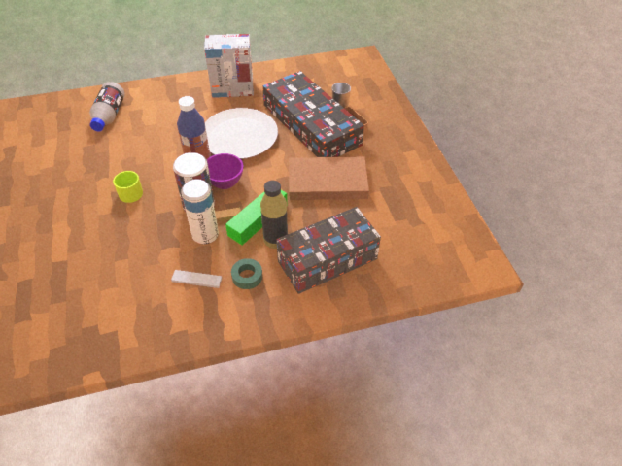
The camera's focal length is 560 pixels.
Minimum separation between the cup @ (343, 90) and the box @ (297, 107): 1.7 centimeters
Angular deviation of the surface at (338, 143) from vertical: 1°
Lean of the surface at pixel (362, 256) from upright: 0°
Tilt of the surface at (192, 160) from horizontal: 0°
